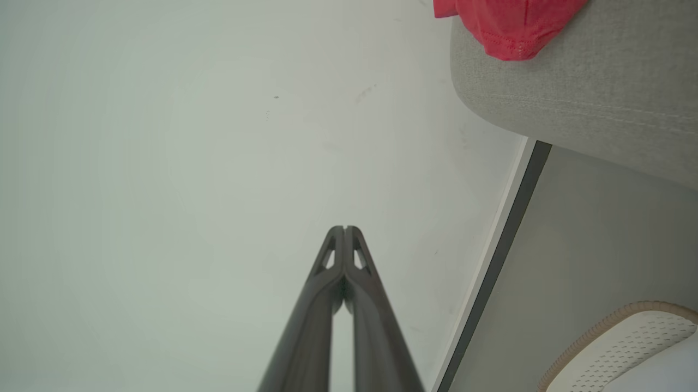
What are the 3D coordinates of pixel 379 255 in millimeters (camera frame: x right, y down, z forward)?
(92, 107, 670)

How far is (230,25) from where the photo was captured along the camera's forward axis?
46.0 centimetres

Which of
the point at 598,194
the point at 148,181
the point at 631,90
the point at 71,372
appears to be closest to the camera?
the point at 631,90

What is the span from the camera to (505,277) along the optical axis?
706 millimetres

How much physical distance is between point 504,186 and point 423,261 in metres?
0.26

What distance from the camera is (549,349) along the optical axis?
0.55m

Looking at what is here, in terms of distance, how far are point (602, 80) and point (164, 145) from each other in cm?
64.7

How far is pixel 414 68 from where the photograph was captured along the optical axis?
1.643 ft

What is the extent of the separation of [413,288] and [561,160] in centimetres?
45.6

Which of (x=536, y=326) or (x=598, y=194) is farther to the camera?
(x=536, y=326)

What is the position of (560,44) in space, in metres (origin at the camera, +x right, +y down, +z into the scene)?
(0.155, -0.119, 0.180)

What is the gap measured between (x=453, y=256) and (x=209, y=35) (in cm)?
70.7

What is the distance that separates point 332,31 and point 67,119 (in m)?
0.54

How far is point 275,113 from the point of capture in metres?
0.52

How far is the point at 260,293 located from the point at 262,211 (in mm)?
240

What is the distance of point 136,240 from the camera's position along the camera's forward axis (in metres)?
0.62

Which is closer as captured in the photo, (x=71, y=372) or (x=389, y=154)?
(x=389, y=154)

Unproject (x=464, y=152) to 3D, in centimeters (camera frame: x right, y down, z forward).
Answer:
(26.5, -13.1, 57.4)

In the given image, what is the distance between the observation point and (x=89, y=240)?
60.8 centimetres

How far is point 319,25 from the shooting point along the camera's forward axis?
0.47 metres

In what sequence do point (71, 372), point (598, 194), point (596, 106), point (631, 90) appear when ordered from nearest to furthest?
1. point (631, 90)
2. point (596, 106)
3. point (598, 194)
4. point (71, 372)

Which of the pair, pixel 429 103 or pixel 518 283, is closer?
pixel 429 103

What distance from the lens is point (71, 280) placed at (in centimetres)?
64.9
